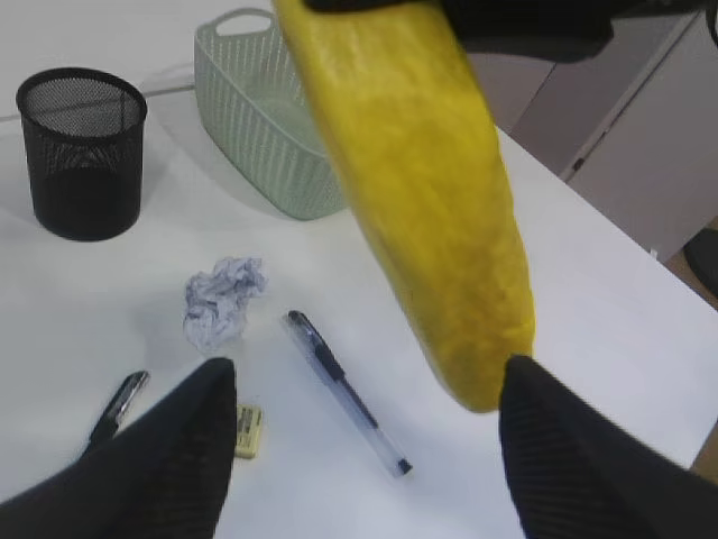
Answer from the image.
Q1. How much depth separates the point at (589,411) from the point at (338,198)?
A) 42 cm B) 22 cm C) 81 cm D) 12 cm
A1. A

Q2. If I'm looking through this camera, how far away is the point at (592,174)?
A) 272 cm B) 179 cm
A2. B

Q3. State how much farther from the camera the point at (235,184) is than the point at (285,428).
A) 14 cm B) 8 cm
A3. A

